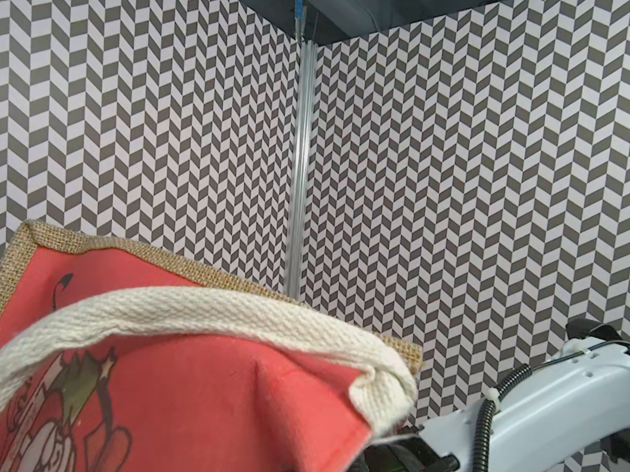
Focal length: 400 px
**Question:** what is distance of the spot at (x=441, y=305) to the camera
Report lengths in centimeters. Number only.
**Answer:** 83.2

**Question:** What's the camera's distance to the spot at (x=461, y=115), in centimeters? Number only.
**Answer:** 81.5

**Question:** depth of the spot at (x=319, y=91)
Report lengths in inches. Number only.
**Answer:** 38.3

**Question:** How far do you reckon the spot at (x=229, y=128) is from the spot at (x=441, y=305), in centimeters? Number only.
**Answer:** 55.8

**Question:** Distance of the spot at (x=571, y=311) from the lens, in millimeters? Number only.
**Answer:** 725

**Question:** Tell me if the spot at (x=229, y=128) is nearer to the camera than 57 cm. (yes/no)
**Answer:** No.

